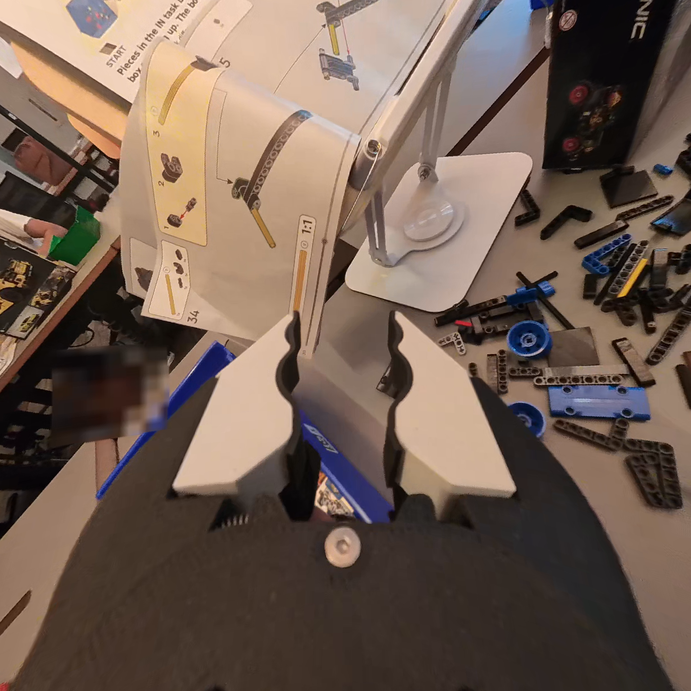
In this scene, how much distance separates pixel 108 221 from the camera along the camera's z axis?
1.44 m

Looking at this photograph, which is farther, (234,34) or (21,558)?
(21,558)

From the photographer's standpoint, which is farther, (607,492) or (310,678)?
(607,492)

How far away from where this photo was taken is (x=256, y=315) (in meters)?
0.21

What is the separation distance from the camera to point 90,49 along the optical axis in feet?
0.57

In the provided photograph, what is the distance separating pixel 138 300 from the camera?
1816mm

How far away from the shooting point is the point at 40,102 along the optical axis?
394.2cm

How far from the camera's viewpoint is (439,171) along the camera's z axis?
15.65 inches

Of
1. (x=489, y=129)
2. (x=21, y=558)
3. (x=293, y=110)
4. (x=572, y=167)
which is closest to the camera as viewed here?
(x=293, y=110)

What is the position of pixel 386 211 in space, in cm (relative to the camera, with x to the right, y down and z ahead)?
(5.9, -19.3, 41.6)

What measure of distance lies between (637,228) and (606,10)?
0.16 metres

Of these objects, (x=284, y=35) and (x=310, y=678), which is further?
(x=284, y=35)

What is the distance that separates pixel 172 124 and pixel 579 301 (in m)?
0.33

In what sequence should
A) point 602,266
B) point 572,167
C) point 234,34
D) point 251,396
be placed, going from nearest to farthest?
1. point 251,396
2. point 234,34
3. point 602,266
4. point 572,167

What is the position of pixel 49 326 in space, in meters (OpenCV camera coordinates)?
(-1.302, -0.085, 1.277)

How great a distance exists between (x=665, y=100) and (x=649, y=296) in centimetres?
21.2

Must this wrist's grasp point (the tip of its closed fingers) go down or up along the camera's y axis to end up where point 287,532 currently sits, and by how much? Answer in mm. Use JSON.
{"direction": "down", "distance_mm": 48}

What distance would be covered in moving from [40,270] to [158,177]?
1649 mm

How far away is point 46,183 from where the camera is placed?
2.75 metres

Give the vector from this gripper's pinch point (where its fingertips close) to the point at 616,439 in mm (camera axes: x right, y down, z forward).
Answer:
(189, 81, 51)

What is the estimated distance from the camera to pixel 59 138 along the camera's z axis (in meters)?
3.98

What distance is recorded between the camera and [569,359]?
0.24 meters

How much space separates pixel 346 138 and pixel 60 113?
6292mm

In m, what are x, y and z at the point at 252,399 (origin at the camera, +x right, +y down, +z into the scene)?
(-0.027, 0.016, 0.084)

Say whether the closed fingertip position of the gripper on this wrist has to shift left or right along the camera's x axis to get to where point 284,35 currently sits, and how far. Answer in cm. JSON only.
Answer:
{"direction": "left", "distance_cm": 4.0}

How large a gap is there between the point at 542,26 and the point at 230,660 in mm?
698

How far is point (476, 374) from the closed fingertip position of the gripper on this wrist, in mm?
172
